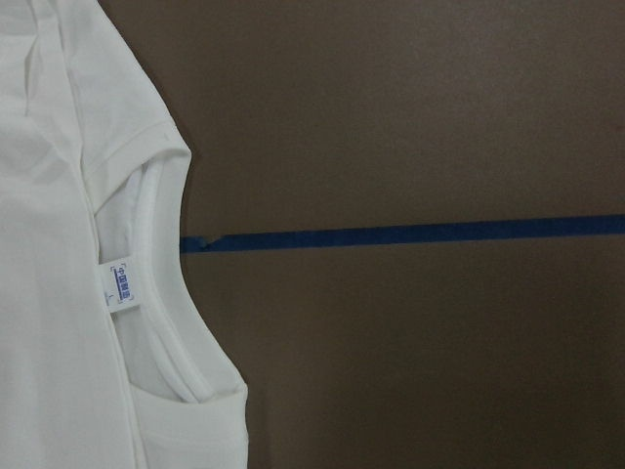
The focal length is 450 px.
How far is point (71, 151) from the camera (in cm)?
30.1
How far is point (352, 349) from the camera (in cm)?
24.7
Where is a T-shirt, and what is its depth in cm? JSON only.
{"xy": [118, 380], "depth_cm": 26.4}
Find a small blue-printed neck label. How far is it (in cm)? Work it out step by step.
Location: (115, 273)
Edge pixels: (114, 260), (124, 309)
Apparent size = sqrt((124 - 114)^2 + (309 - 260)^2) = 50 px
Real size: about 3.1 cm
Depth = focal length * real size / apparent size = 450 * 3.1 / 50 = 27.9 cm
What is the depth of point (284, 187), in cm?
27.1
